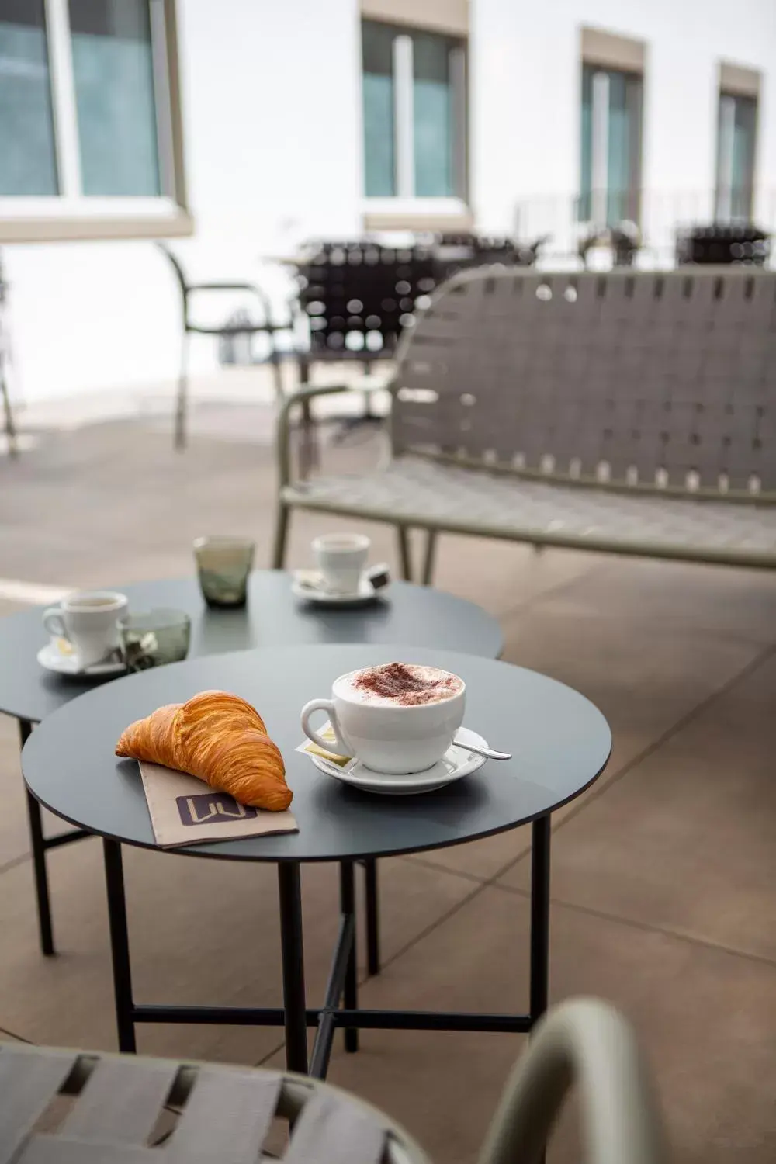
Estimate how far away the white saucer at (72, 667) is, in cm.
142.7
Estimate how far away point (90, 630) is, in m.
1.427
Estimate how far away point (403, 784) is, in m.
1.001
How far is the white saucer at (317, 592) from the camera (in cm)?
170.1
